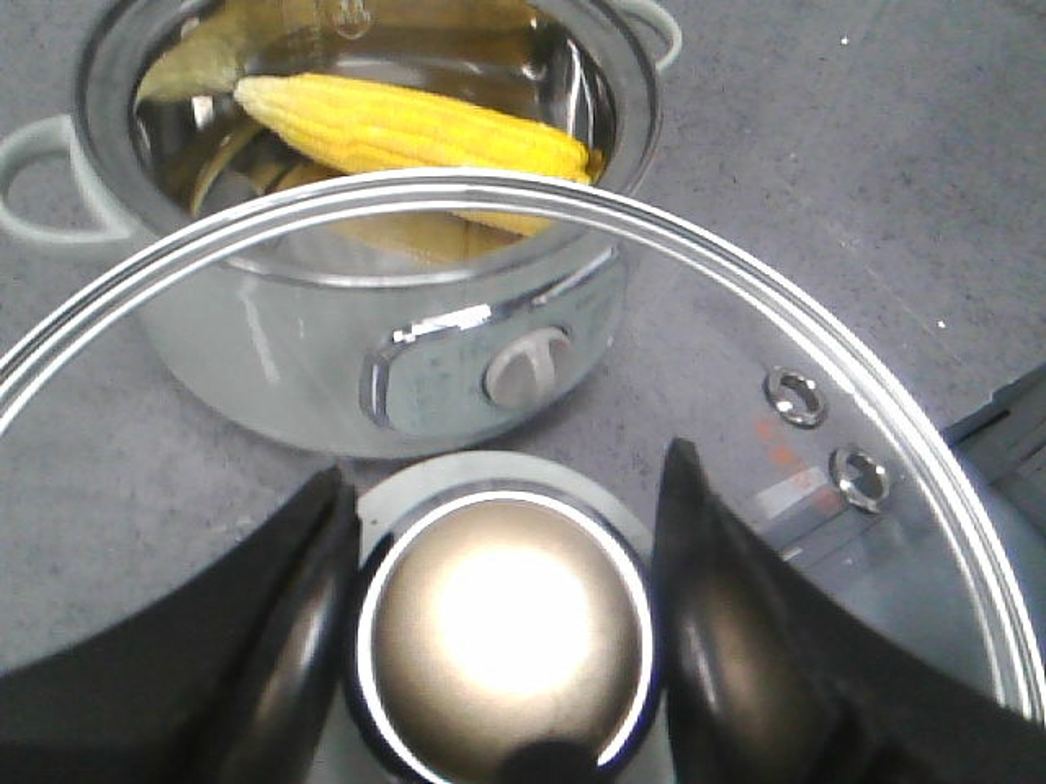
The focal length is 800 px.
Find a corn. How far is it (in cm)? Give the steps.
Location: (357, 126)
Opposite edges: (245, 109), (587, 163)
Span in the image = sqrt((587 - 245)^2 + (163 - 109)^2) = 346 px
Actual span ≈ 17.7 cm
Depth = focal length * actual span / span in the image = 800 * 17.7 / 346 = 40.9 cm
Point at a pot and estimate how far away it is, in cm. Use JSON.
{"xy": [321, 298], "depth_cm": 27.1}
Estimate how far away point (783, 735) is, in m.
0.077
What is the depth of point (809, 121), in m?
0.568
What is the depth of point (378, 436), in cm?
33.4
